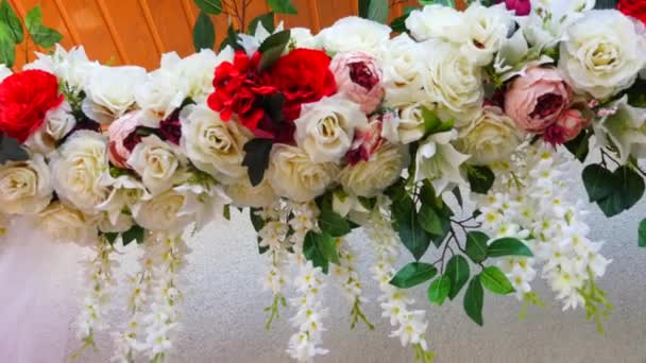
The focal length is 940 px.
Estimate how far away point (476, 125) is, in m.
1.085
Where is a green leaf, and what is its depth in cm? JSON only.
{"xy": [409, 226], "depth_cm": 114.7}
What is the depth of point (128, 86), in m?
1.176
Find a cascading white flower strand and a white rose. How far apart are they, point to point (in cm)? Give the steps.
Cascading white flower strand: pixel (547, 228), depth ~ 108.4 cm
White rose: pixel (602, 53), depth ~ 102.8 cm
Gap across the image ~ 20.1 cm
Depth gap = 108.4 - 102.8 = 5.6 cm
Distance = sqrt(gap across the image**2 + depth gap**2) = sqrt(20.1**2 + 5.6**2) = 20.9 cm
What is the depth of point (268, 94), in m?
1.063
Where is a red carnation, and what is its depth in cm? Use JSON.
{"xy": [240, 90], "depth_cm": 106.1}
